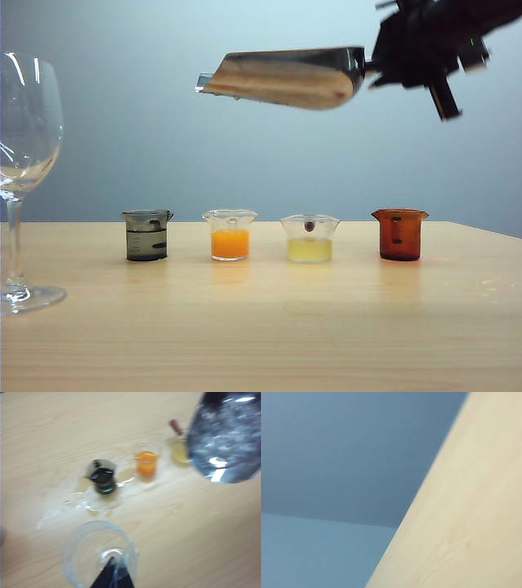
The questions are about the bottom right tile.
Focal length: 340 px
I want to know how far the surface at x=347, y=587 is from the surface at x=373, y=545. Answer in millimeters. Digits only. 443
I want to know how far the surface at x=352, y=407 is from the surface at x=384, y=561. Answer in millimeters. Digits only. 1024
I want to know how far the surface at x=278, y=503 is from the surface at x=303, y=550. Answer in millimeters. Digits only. 387
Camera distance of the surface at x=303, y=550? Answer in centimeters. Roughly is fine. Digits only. 246
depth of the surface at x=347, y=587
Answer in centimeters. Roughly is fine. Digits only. 241
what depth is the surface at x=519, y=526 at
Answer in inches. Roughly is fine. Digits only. 16
